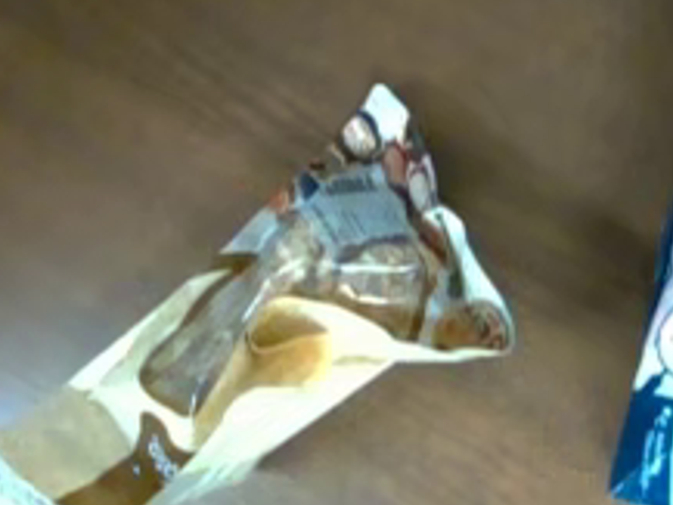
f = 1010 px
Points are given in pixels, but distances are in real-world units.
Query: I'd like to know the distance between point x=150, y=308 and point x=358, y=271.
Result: Around 12.4 cm, point to point.
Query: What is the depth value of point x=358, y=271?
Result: I'd say 38.3 cm.
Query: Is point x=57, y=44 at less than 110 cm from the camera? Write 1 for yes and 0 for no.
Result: 1
